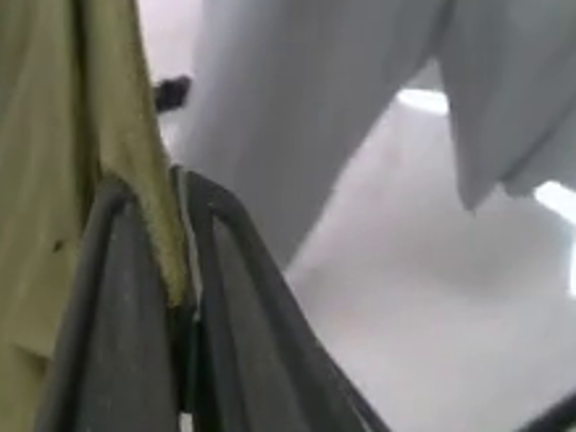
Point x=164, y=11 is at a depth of 1.52 metres.
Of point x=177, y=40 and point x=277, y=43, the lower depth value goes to point x=277, y=43.
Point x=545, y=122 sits 0.90 metres from the camera.
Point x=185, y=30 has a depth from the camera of 1.51 metres.
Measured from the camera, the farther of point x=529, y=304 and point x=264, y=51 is point x=529, y=304.
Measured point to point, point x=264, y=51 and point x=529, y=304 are 0.83 metres apart.
